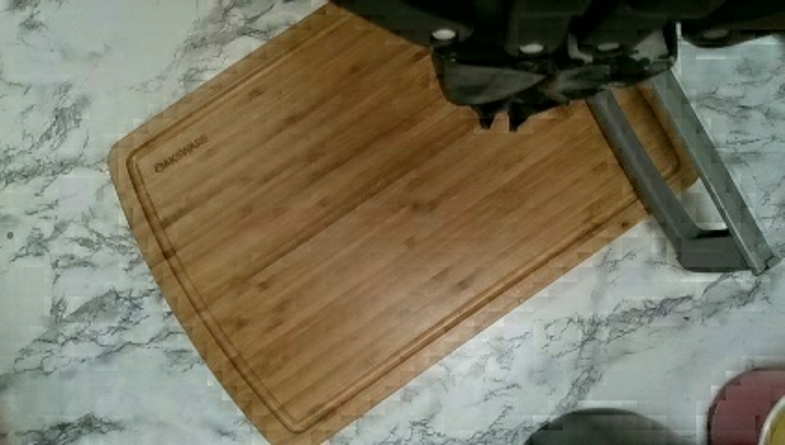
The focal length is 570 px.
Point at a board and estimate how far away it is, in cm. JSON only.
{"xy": [371, 241], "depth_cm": 45.5}
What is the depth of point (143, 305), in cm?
46.0
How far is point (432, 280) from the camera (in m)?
0.449
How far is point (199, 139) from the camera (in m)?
0.470
